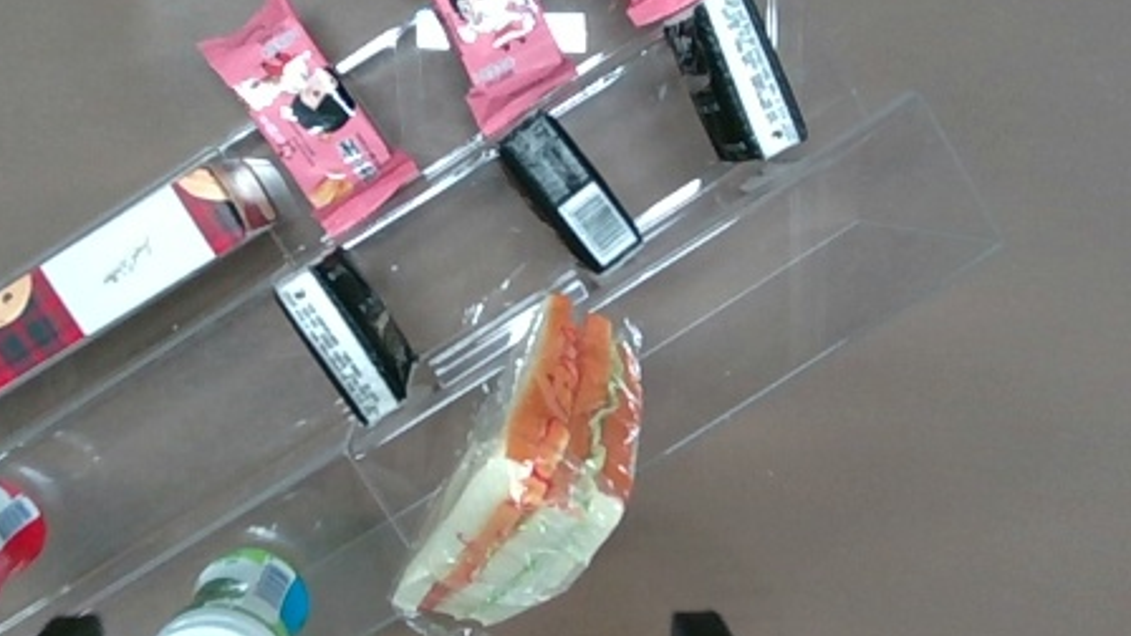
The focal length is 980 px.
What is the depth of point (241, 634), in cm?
35.9
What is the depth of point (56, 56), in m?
0.557
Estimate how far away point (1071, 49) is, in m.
0.555
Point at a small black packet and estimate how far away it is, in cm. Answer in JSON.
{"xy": [544, 162], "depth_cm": 42.1}
